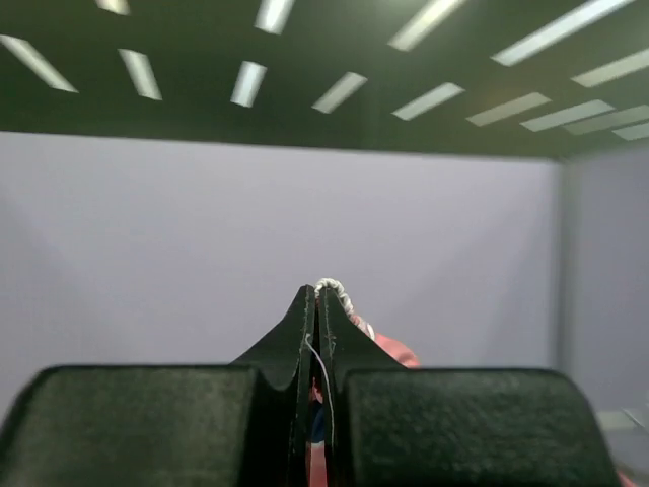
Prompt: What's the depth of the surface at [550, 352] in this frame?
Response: About 94.0 centimetres

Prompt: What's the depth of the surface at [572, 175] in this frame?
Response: About 89.7 centimetres

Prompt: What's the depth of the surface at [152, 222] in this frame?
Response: About 69.5 centimetres

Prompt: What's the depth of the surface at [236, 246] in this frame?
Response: About 73.7 centimetres

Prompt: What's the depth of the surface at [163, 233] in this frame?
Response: About 70.1 centimetres

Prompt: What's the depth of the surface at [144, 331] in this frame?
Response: About 70.6 centimetres

